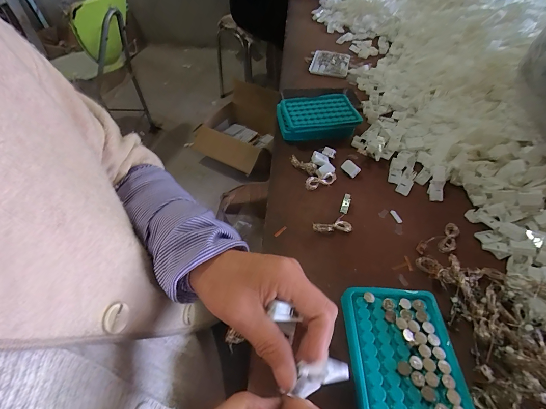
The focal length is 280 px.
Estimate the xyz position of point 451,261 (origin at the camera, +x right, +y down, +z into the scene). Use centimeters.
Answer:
(22.2, 7.1, 35.4)

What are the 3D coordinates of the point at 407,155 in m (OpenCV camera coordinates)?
(0.236, -0.086, 0.497)

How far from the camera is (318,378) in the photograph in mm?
203

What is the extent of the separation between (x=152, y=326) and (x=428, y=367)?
0.834ft

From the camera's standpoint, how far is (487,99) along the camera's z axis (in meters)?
0.55

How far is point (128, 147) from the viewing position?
352 millimetres

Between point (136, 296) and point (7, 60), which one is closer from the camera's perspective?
point (7, 60)

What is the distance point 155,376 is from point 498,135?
57.3cm

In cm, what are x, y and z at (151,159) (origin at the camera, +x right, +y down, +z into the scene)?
(-16.2, -6.0, 37.7)

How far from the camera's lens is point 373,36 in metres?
0.92

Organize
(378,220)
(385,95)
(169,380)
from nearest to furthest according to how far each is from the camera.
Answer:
1. (169,380)
2. (378,220)
3. (385,95)

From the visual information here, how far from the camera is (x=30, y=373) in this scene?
17.1 centimetres

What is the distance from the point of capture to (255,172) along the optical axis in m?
1.65

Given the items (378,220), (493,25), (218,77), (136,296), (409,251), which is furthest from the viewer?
(218,77)

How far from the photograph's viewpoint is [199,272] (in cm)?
23.5

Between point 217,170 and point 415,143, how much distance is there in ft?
3.96

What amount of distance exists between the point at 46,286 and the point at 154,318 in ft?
0.34

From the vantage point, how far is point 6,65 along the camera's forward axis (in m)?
0.18

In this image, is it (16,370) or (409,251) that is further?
(409,251)

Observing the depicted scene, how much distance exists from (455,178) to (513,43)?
14.76 inches

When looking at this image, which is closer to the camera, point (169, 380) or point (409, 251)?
point (169, 380)

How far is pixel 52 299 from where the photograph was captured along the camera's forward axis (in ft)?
0.60

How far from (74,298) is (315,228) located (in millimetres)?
279
